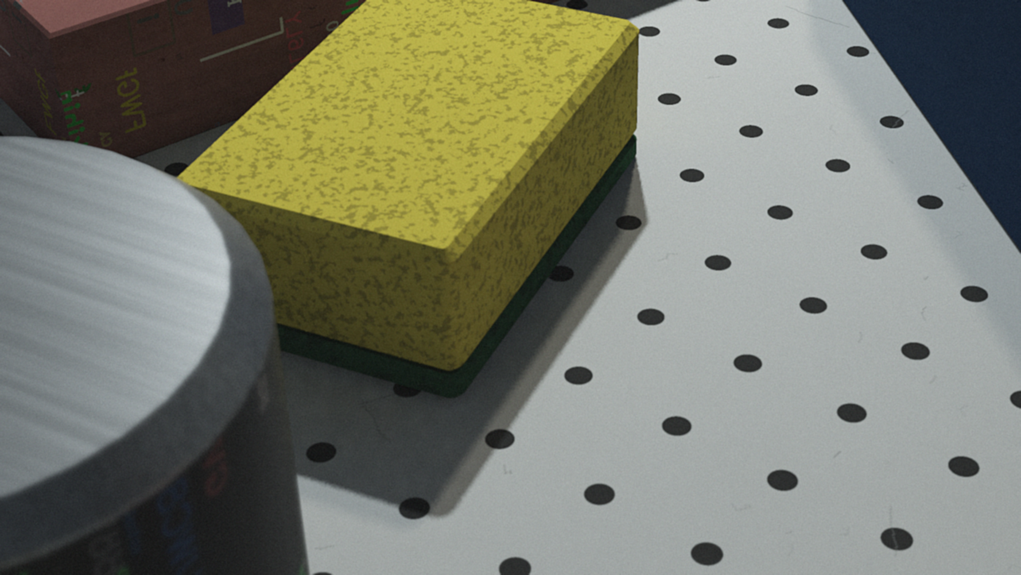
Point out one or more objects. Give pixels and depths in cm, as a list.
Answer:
- sponge (427,177): 33.8 cm

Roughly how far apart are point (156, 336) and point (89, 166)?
0.112 feet

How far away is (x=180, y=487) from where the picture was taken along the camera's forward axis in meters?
0.172

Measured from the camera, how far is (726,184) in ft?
1.299

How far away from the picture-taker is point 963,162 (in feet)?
1.300

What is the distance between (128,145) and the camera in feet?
1.335

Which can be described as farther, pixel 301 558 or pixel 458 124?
pixel 458 124

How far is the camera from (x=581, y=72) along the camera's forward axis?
36.8cm

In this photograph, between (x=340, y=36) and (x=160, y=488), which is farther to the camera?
(x=340, y=36)

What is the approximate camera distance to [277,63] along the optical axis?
420 mm

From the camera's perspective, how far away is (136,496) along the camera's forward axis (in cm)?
16.8

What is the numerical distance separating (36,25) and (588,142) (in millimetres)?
123

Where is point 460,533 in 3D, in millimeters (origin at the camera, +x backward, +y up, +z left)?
(-311, -43, 9)

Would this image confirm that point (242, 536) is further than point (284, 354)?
No

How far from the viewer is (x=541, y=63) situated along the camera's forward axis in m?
0.372

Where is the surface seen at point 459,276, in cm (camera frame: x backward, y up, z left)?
(-32.4, 0.2, 0.9)

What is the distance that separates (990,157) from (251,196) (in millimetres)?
159
